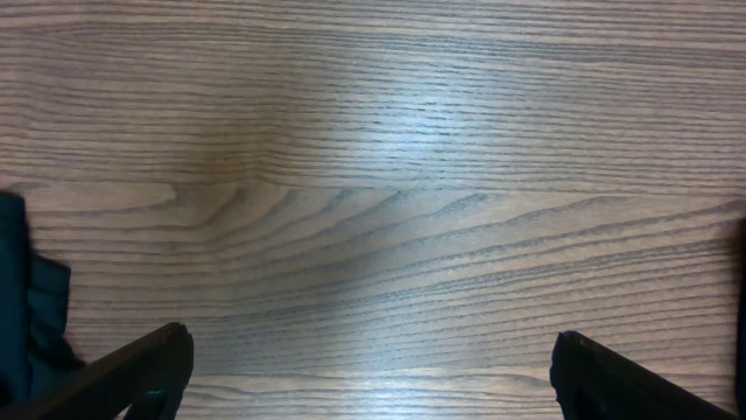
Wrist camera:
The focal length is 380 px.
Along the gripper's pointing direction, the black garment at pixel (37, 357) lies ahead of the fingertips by 8.6 centimetres.
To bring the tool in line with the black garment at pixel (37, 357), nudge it left.
